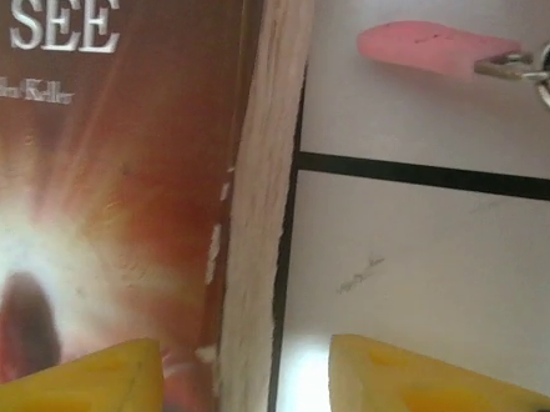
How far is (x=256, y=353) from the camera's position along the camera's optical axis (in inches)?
4.46

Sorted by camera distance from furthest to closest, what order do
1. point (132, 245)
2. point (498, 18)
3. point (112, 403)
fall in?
point (132, 245)
point (498, 18)
point (112, 403)

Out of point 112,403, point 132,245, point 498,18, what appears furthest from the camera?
point 132,245

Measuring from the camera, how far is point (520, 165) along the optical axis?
0.09 metres

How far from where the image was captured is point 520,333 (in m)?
0.10

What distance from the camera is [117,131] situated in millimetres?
105

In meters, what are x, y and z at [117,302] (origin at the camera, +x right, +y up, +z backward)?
(-0.036, -0.022, -0.113)

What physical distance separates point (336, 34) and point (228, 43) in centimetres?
2.2

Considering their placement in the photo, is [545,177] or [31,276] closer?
[545,177]

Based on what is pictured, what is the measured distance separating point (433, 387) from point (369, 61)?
5.9 centimetres

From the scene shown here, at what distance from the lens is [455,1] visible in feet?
0.29

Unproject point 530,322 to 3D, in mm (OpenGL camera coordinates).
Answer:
(47, -21, -95)

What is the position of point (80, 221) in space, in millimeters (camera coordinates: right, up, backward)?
(-46, -4, -113)

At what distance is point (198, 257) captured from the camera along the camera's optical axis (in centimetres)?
10.3

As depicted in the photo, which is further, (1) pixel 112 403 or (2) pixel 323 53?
(2) pixel 323 53

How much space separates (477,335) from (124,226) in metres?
0.08

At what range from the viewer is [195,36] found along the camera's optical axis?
0.10 meters

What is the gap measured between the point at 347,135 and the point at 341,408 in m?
0.05

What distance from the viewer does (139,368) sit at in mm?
76

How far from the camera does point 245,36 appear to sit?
0.300ft

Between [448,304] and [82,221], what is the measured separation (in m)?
0.08

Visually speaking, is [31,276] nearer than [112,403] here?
No
